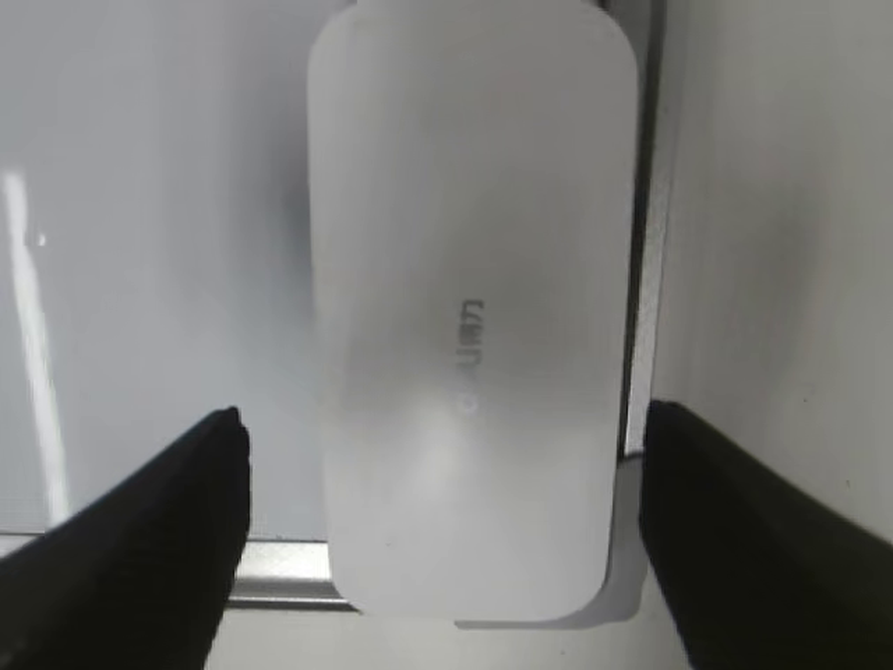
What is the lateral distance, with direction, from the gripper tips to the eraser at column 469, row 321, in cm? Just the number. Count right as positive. 0.6
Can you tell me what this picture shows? A pale, rounded rectangular object with faint printed lettering sits at the corner of a metal-framed light grey panel, with two dark gripper fingers at the bottom edges of the view.
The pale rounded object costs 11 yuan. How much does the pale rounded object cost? It costs 11 yuan.
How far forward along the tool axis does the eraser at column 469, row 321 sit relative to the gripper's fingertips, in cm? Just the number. 3.0
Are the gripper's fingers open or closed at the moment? Open, spread apart
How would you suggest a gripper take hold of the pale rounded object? Close the fingers gently on its two long sides and lift it straight away from the panel.
